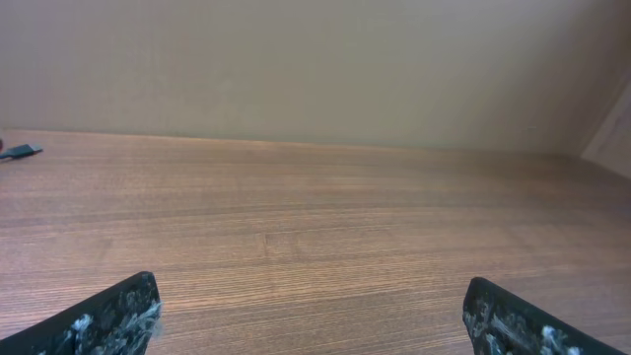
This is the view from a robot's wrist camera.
<question>Is it the spot at (141, 324) or the spot at (284, 58) that's closer to the camera?
A) the spot at (284, 58)
B) the spot at (141, 324)</question>
<answer>B) the spot at (141, 324)</answer>
<question>distance from camera to the spot at (501, 177)?
A) 0.43 metres
B) 0.67 metres</question>
<answer>B) 0.67 metres</answer>
<question>In this image, which is closer: the spot at (177, 122) or the spot at (56, 205)?
A) the spot at (177, 122)
B) the spot at (56, 205)</question>
<answer>B) the spot at (56, 205)</answer>
<question>Let me know the depth of the spot at (601, 39).
A) 0.26 metres
B) 0.72 metres
C) 1.21 metres
D) 0.43 metres</question>
<answer>B) 0.72 metres</answer>
<question>Give the depth of the spot at (153, 116) relative to the camera.
A) 0.56 metres
B) 0.30 metres
C) 1.06 metres</question>
<answer>A) 0.56 metres</answer>
<question>Now find how far the spot at (141, 324) is from the spot at (284, 58).
A) 1.00 metres
B) 0.30 metres
C) 0.54 metres</question>
<answer>C) 0.54 metres</answer>
<question>How far are the spot at (177, 122) and the spot at (501, 177) from each other?
A) 0.93 metres
B) 0.65 metres
C) 0.46 metres</question>
<answer>B) 0.65 metres</answer>
